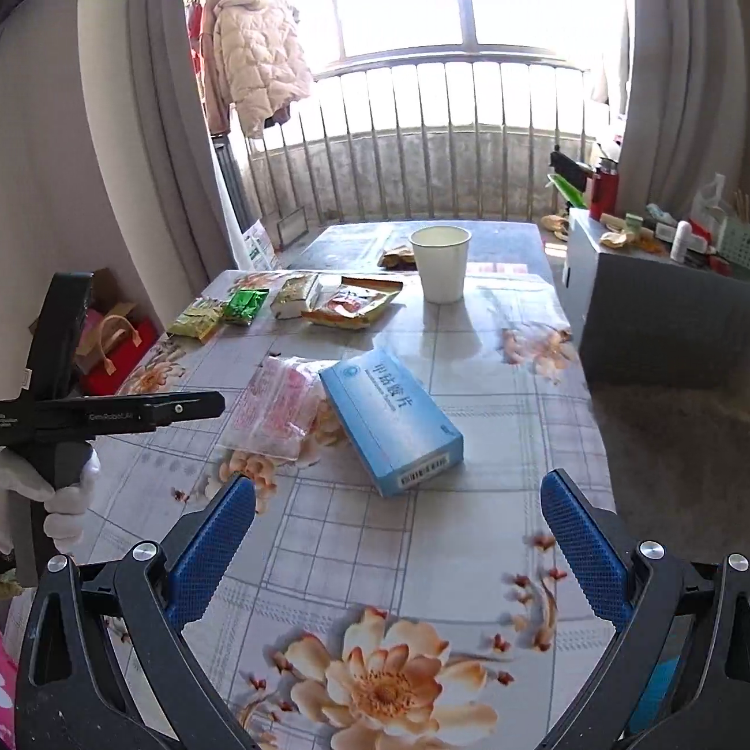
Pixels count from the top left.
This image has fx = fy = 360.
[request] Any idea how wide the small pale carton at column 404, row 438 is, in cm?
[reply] 6.9 cm
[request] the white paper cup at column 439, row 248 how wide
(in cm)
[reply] 5.8 cm
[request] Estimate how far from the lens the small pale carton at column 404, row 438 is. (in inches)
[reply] 9.8 in
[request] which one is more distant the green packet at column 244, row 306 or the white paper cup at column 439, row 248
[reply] The green packet
